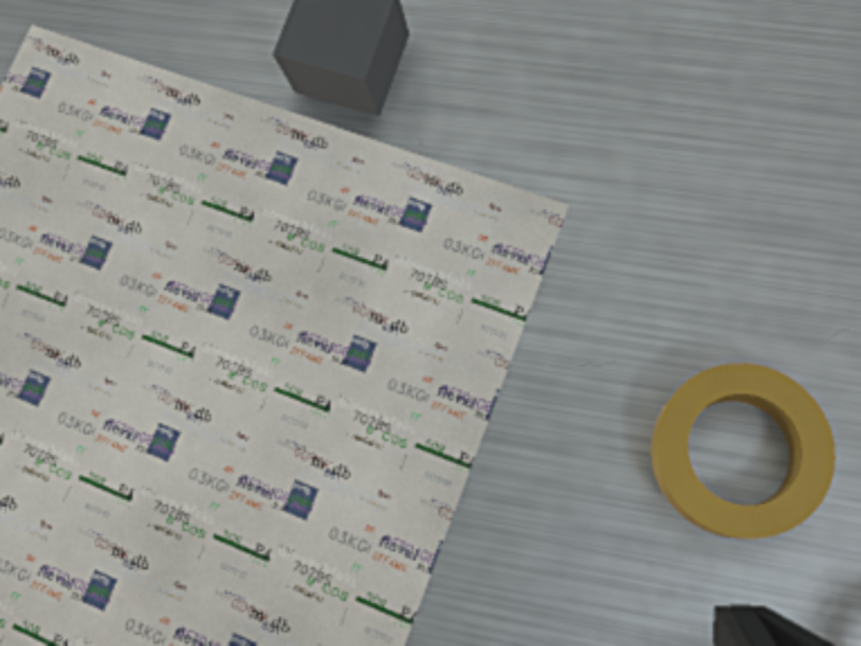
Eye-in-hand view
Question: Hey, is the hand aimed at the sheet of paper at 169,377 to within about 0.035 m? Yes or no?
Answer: no

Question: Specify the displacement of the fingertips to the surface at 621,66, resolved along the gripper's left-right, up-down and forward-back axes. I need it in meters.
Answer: right by 0.08; up by 0.06; forward by 0.26

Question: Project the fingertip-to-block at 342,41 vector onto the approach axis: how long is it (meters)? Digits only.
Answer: 0.24

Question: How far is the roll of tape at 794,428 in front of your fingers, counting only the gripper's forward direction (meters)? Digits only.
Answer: 0.19

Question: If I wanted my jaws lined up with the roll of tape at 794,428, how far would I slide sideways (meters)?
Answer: right by 0.12

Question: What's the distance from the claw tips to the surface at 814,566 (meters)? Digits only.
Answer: 0.25

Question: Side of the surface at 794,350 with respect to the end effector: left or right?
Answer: right

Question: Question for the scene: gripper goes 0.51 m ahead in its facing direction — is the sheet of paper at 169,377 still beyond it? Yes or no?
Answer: no

